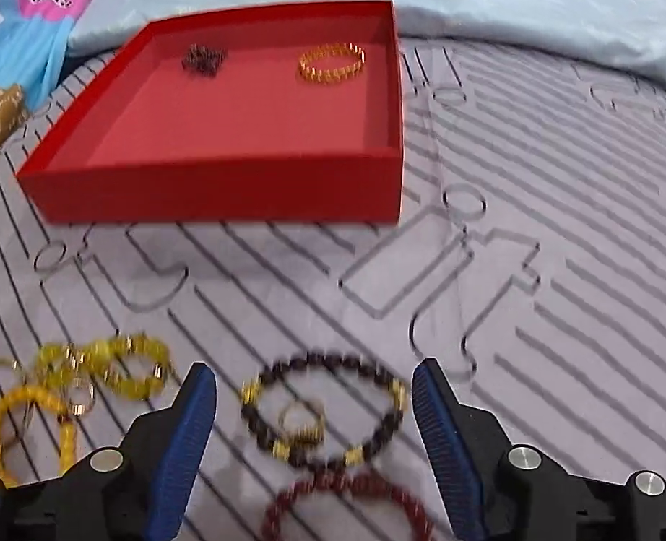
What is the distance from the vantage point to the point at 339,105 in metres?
0.323

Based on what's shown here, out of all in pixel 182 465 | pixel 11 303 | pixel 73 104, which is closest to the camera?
pixel 182 465

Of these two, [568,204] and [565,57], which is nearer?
[568,204]

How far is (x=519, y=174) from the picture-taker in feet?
0.877

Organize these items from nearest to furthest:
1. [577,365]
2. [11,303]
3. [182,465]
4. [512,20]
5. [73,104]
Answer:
[182,465] < [577,365] < [11,303] < [73,104] < [512,20]

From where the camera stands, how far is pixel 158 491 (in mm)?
71

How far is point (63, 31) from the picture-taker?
0.421 metres

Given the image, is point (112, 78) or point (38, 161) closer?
point (38, 161)

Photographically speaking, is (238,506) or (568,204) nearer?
(238,506)

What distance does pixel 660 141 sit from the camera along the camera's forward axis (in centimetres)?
28.7

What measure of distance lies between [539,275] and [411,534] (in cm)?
14.4

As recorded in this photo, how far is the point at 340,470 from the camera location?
0.555 ft

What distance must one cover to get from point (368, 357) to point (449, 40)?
337mm

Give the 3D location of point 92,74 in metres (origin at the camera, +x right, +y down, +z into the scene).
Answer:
(-0.267, -0.220, 0.415)

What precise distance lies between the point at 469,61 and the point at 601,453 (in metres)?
0.333

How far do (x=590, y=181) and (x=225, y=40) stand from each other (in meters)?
0.345

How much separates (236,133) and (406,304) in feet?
0.602

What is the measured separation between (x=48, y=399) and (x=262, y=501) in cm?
12.3

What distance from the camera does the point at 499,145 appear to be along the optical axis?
0.285 m

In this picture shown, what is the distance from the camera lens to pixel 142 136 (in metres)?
0.323

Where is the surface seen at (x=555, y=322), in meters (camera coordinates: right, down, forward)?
(0.111, 0.026, 0.204)

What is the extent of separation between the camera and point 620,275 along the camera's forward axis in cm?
21.5

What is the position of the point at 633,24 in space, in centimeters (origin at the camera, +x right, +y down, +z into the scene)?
(35.1, -28.0, 37.1)
